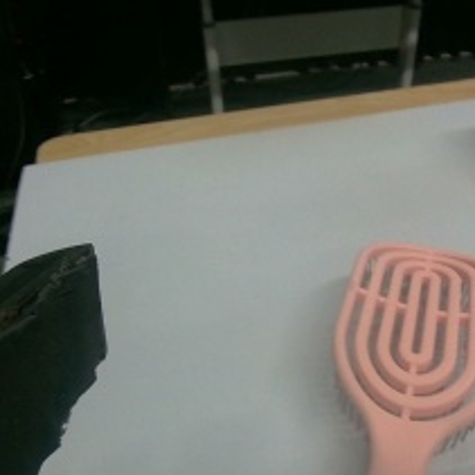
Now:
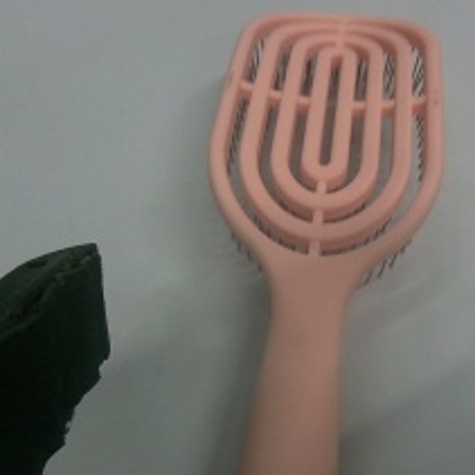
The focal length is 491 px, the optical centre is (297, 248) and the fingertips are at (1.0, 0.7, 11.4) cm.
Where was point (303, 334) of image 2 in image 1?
out of view
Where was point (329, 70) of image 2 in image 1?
[420, 286]
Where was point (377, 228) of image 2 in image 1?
[453, 405]
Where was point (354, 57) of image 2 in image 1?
[438, 279]
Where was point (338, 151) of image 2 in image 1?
[426, 345]
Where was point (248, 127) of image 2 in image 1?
[362, 320]
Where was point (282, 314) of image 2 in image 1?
[379, 460]
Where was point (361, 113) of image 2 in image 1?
[443, 320]
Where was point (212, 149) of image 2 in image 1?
[336, 333]
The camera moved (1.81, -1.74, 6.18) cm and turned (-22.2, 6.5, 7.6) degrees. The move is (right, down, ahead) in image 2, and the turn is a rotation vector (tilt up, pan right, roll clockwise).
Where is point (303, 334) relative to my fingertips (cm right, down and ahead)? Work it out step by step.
In image 1: out of view, so can't triangulate
Estimated depth ≈ 13.3 cm
Right of the camera = (x − centre x) × depth / focal length = (303 − 297) × 13.3 / 491 = 0.2 cm
Down from the camera = (y − centre y) × depth / focal length = (334 − 248) × 13.3 / 491 = 2.3 cm
From the fingertips = (right, down, depth) − fingertips = (0.2, 2.3, 13.3) − (1.0, 0.7, 11.4) = (-0.8, 1.6, 1.9) cm
Between the fingers? no
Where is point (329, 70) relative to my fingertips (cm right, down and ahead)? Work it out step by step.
In image 1: (420, 286)
Lens distortion: small
With the camera's turn undone = (420, 286) rotated by (22.2, -6.5, -7.6) degrees = (358, 78)
Parallax in x = 358 − 329 = 29 px
Pixels from centre = 358 − 297 = 61 px
Depth = (focal length × move right − pixels from centre × move ahead) / parallax = (491 × 1.81 − 61 × 6.18) / 29 = (888.71 − 376.98) / 29 = 511.73 / 29 = 17.6 cm
Right of the camera = (x − centre x) × depth / focal length = (329 − 297) × 17.6 / 491 = 1.1 cm
Down from the camera = (y − centre y) × depth / focal length = (70 − 248) × 17.6 / 491 = -6.4 cm
From the fingertips = (right, down, depth) − fingertips = (1.1, -6.4, 17.6) − (1.0, 0.7, 11.4) = (0.1, -7.1, 6.2) cm
Between the fingers? no
